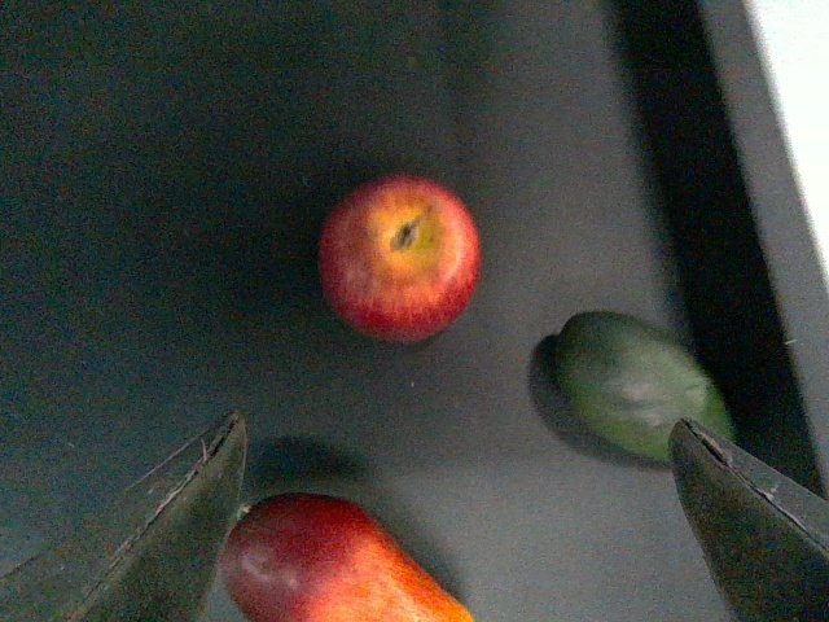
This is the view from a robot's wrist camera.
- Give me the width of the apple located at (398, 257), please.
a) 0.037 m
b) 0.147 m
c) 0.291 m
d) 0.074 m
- d) 0.074 m
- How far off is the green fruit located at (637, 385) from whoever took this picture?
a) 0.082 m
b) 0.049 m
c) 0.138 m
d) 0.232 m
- d) 0.232 m
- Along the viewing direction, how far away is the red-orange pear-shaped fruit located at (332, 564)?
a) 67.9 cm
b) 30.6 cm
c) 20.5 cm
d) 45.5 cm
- c) 20.5 cm
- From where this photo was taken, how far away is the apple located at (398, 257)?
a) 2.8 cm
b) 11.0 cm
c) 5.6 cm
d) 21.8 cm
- d) 21.8 cm
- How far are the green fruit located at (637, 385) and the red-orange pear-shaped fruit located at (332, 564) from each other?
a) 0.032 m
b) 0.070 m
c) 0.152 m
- c) 0.152 m
